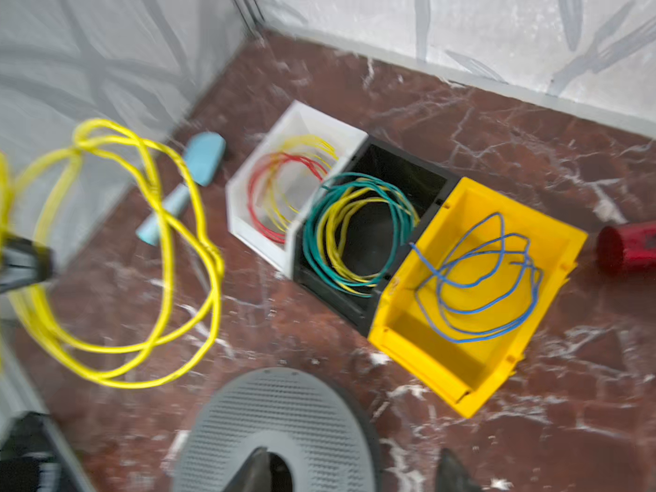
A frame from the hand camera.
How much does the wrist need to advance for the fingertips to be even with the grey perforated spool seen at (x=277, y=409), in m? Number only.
0.159
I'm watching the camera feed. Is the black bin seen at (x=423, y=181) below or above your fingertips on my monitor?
above
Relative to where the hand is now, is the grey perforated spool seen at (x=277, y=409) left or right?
left
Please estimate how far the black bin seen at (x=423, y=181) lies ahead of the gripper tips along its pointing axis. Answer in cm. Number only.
29.4
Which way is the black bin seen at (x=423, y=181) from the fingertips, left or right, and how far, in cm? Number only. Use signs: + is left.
-8.7
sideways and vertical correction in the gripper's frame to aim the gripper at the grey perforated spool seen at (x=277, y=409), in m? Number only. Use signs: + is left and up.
(0.065, -0.152)
